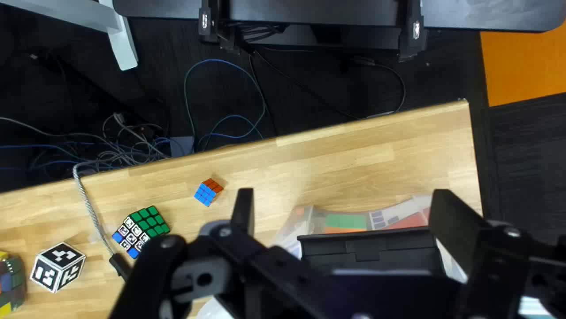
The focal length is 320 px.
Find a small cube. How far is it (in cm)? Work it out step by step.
Location: (208, 192)
Opposite edges: (200, 201), (216, 181)
Span in the image = √((216 − 200)² + (201 − 181)²) = 26 px
True span ≈ 4.1 cm
Depth = focal length × true span ÷ span in the image = 320 × 4.1 ÷ 26 = 50.5 cm
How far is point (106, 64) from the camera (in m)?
1.313
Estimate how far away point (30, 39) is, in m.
1.340
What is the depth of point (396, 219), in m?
0.441
